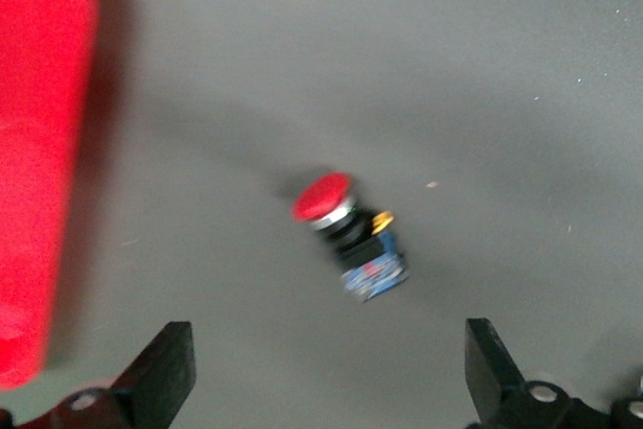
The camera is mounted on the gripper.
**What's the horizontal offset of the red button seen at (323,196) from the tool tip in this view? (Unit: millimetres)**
Probably 12 millimetres left.

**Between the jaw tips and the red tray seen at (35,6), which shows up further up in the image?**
The red tray seen at (35,6) is further up in the image.

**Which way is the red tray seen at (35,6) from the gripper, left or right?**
Hmm, left.

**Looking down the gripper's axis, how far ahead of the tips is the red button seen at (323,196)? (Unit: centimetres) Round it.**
12 centimetres forward.

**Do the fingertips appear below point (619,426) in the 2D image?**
No.

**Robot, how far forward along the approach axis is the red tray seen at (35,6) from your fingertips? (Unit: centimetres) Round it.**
The red tray seen at (35,6): 12 centimetres.

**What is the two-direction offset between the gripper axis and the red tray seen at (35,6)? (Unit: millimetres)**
Shift 178 millimetres left and 150 millimetres up.

